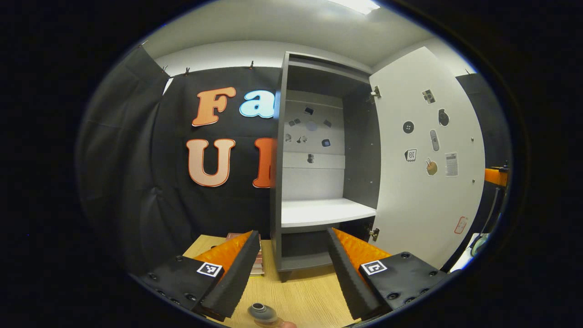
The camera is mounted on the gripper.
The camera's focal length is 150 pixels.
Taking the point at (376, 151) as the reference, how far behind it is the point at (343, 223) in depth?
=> I'd say 6.6 in.
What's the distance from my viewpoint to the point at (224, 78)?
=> About 29.7 in.
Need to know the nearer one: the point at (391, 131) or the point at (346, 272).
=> Should be the point at (346, 272).
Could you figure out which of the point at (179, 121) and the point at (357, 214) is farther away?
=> The more distant is the point at (179, 121).
